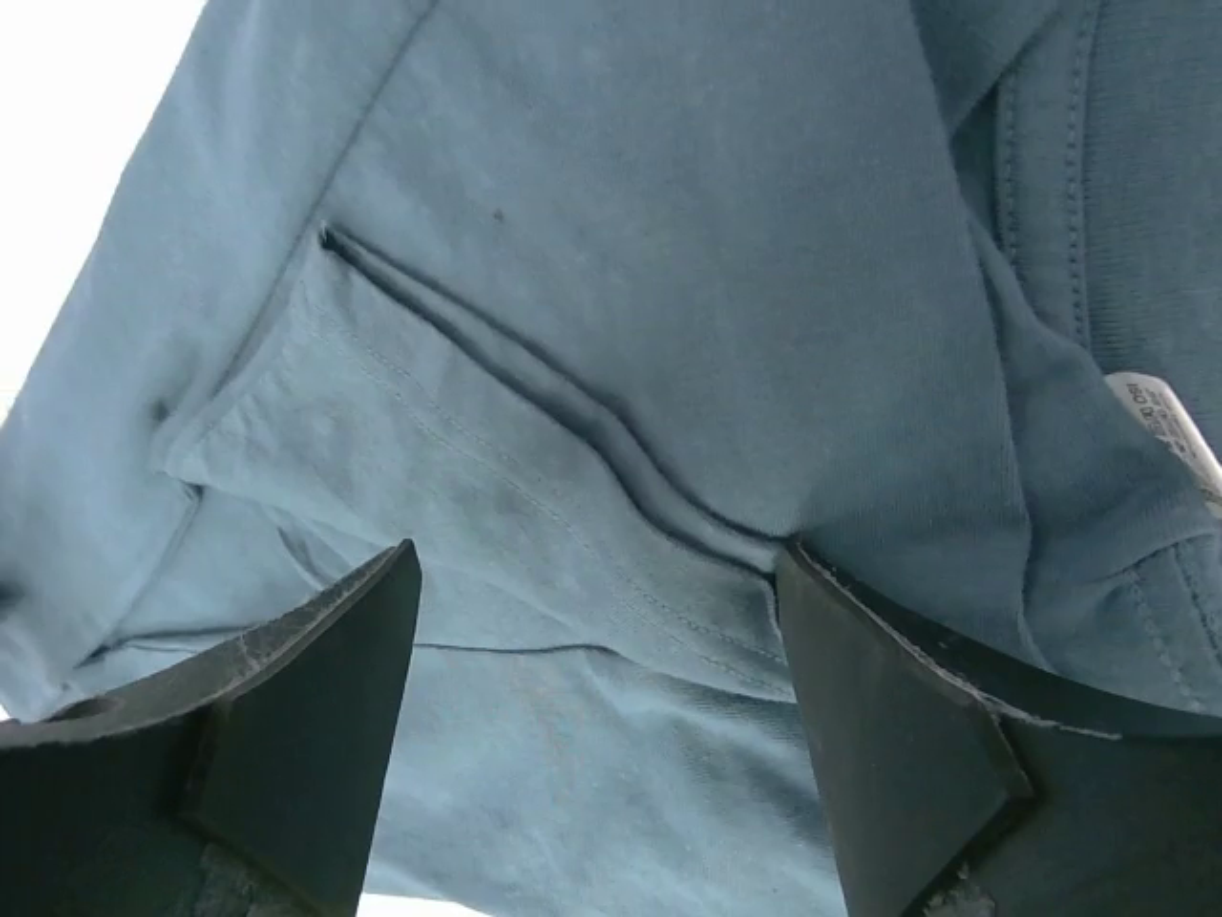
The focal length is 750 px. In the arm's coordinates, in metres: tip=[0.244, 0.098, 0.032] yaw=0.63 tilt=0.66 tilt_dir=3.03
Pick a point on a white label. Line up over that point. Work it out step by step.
White label: pixel (1148, 396)
Where the gripper would land: (628, 534)
Offset right in the picture ≈ 0.083 m
Offset up in the picture ≈ 0.043 m
Picture right, in the arm's axes = (cos(yaw), sin(yaw)) = (cos(0.63), sin(0.63)) = (0.808, 0.589)
Picture up, in the arm's axes = (-sin(yaw), cos(yaw)) = (-0.589, 0.808)
Move = offset right × picture right + offset up × picture up = 0.083 × (0.808, 0.589) + 0.043 × (-0.589, 0.808) = (0.042, 0.084) m
Target = tip + move = (0.244, 0.098) + (0.042, 0.084) = (0.286, 0.182) m
Length of the move = √(0.042² + 0.084²) = 0.094 m
Lined up before moving (within 0.02 m)? 0.094 ≥ 0.02, so no
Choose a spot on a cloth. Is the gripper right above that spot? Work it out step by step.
Cloth: pixel (600, 300)
Where the gripper would land: (628, 534)
Offset right in the picture ≈ -0.010 m
Offset up in the picture ≈ 0.048 m
Picture right, in the arm's axes = (cos(yaw), sin(yaw)) = (cos(0.63), sin(0.63)) = (0.808, 0.589)
Picture up, in the arm's axes = (-sin(yaw), cos(yaw)) = (-0.589, 0.808)
Move = offset right × picture right + offset up × picture up = -0.010 × (0.808, 0.589) + 0.048 × (-0.589, 0.808) = (-0.036, 0.033) m
Target = tip + move = (0.244, 0.098) + (-0.036, 0.033) = (0.208, 0.131) m
Length of the move = √((-0.036)² + 0.033²) = 0.049 m
Lined up (within 0.02 m)? 0.049 ≥ 0.02, so no
